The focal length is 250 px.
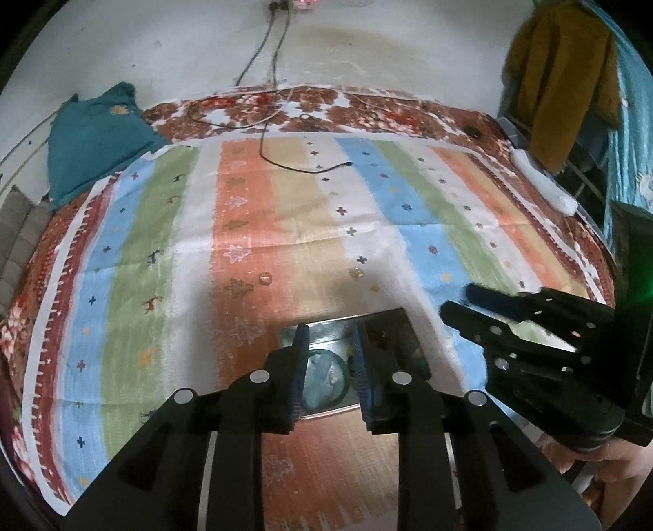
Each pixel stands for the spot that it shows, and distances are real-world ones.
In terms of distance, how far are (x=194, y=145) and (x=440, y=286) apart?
67.9 centimetres

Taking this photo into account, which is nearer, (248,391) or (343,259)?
(248,391)

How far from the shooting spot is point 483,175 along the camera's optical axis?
701mm

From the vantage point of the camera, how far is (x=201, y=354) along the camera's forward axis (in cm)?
25.7

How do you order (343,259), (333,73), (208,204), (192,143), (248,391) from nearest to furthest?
(248,391) < (343,259) < (208,204) < (192,143) < (333,73)

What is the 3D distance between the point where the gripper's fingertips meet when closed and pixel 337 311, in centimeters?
20.4

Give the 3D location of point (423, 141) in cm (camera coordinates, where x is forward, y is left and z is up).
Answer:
(75.9, -32.6, 44.8)

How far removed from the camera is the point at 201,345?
0.868 ft

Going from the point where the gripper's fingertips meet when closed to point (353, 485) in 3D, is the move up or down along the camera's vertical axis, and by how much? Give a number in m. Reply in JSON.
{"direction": "down", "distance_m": 0.190}

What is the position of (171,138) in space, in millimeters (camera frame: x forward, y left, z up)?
(576, 487, 399)

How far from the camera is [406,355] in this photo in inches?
9.94

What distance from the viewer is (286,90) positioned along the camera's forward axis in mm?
767

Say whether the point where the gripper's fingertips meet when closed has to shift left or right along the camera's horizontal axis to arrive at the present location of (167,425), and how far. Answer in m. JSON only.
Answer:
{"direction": "left", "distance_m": 0.048}

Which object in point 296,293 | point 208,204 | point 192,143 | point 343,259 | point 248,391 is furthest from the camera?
point 192,143

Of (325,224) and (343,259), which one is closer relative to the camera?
(343,259)

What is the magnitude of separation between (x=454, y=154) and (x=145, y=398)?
103.0cm

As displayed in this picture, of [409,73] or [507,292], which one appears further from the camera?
[409,73]

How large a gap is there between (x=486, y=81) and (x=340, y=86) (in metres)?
0.799

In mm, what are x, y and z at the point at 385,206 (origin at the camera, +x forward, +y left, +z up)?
(481, -108, 126)

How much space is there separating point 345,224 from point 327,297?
5.87 inches

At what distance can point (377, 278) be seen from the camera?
0.374 m

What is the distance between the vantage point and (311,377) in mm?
267

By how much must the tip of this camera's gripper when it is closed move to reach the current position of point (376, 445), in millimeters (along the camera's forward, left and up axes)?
(93, -51, -158)

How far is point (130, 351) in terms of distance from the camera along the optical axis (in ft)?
0.783

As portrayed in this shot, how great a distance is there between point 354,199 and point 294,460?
0.442 meters

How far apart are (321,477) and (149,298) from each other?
12.60 inches

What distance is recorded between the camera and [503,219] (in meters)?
0.549
